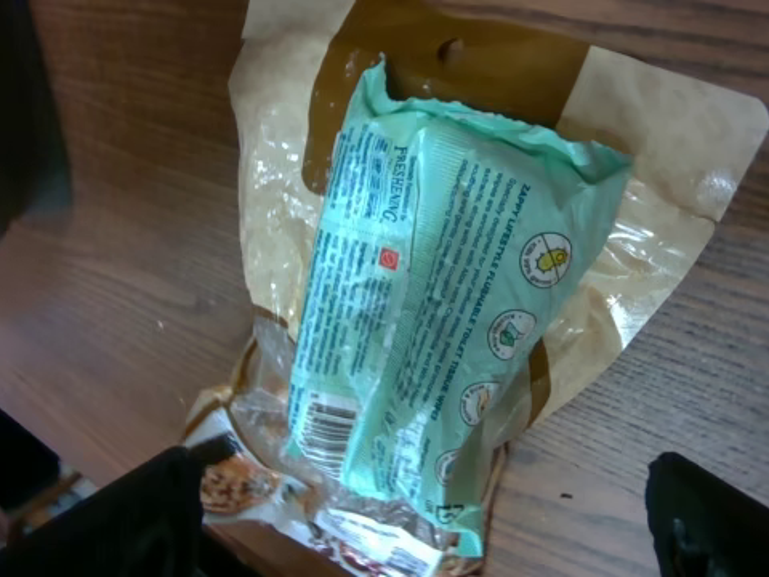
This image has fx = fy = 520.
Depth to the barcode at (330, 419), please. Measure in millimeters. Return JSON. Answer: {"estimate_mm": 150}
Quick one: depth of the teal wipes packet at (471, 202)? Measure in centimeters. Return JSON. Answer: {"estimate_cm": 12.0}
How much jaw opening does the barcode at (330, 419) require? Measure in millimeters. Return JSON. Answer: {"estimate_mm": 13}
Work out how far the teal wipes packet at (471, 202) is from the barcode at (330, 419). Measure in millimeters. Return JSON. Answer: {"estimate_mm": 76}
